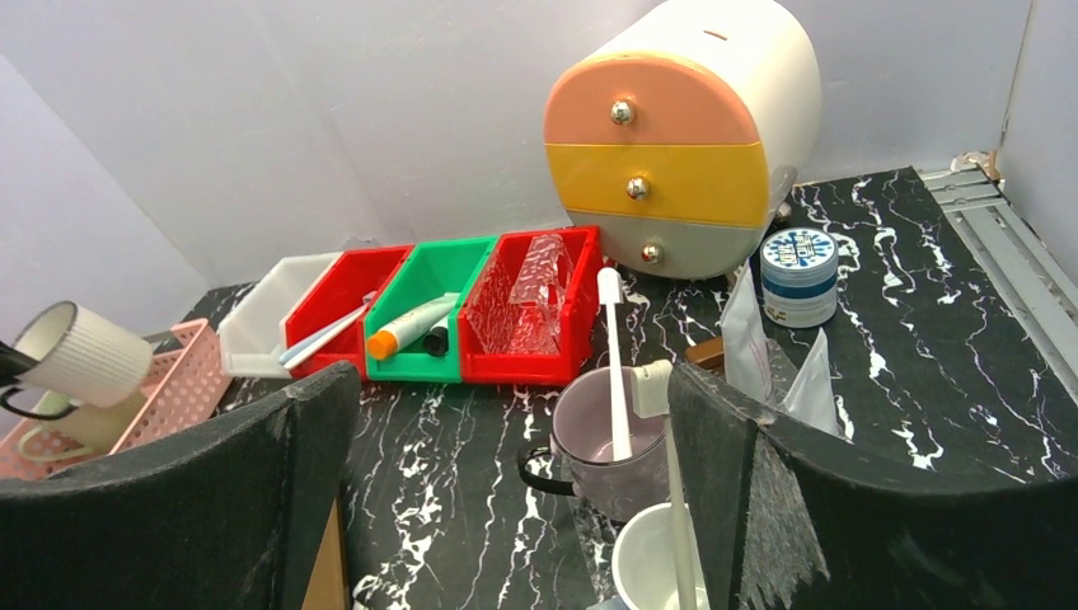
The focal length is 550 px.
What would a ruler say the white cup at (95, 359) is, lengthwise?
Approximately 13.4 cm.
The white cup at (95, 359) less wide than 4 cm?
No.
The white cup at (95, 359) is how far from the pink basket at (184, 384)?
It's about 9.8 cm.
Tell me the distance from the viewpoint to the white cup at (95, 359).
About 57.4 cm.
